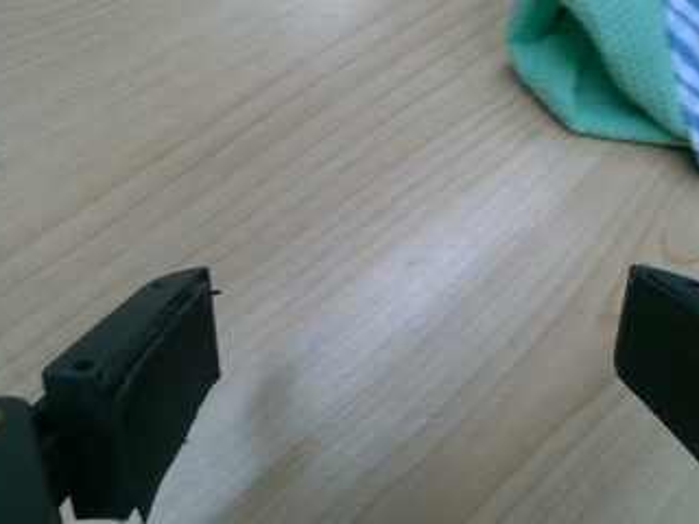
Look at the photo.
Depth estimate for the surface at x=175, y=363, please. Answer in cm. A rough figure will do. Say it as you would aloud. Eight centimetres.
What distance is the surface at x=12, y=68 from the camera at (cm)? A rough figure will do. Say it as you would aloud. Eighteen centimetres.
please estimate depth for the surface at x=682, y=127
Answer in cm. A rough figure will do. Say it as you would aloud. Fifteen centimetres.
Of the surface at x=254, y=359 and the surface at x=147, y=90, which sits deeper in the scene? The surface at x=147, y=90.
Find the depth of the surface at x=121, y=215. Answer in cm. A rough figure will do. Say it as you would aloud. Fifteen centimetres.
Find the distance between the surface at x=147, y=90 and the surface at x=12, y=68. Answer in cm. A rough figure will do. Say it as you would aloud. Five centimetres.
distance camera the surface at x=27, y=140
Answer in cm. A rough figure will do. Say it as you would aloud. Sixteen centimetres.
The surface at x=27, y=140 and the surface at x=254, y=359: distance (cm)? A rough figure will do. Say it as you would aloud. Eleven centimetres.
